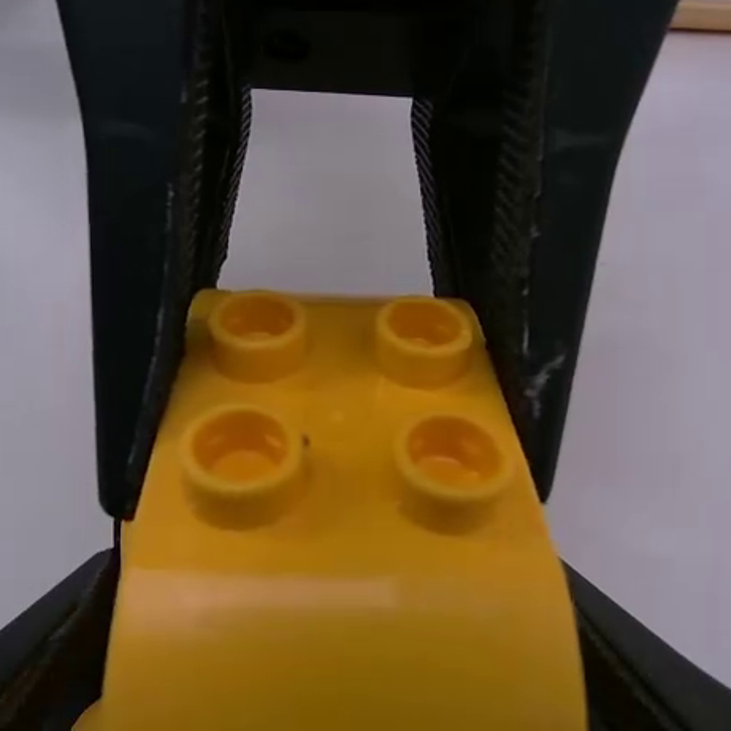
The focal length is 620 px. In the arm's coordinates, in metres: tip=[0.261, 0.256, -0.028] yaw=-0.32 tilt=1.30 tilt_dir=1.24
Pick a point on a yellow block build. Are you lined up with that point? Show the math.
Yellow block build: pixel (341, 565)
Spot straight below the gripper: (325, 585)
Gap right in the image ≈ -0.001 m
Gap up in the image ≈ -0.023 m (as if seen from straight overhead; perspective puts the point's pixel above the landing spot)
Image right, in the arm's axes = (cos(yaw), sin(yaw)) = (cos(-0.32), sin(-0.32)) = (0.949, -0.315)
Image up, in the arm's axes = (-sin(yaw), cos(yaw)) = (0.315, 0.949)
Move = gap right * image right + gap up * image up = -0.001 * (0.949, -0.315) + (-0.023) * (0.315, 0.949) = (-0.008, -0.022) m
New position = tip + move = (0.261, 0.256) + (-0.008, -0.022) = (0.253, 0.234) m
Distance to move = sqrt((-0.008)^2 + (-0.022)^2) = 0.023 m
Lined up (within 0.02 m)? 0.023 >= 0.02, so no
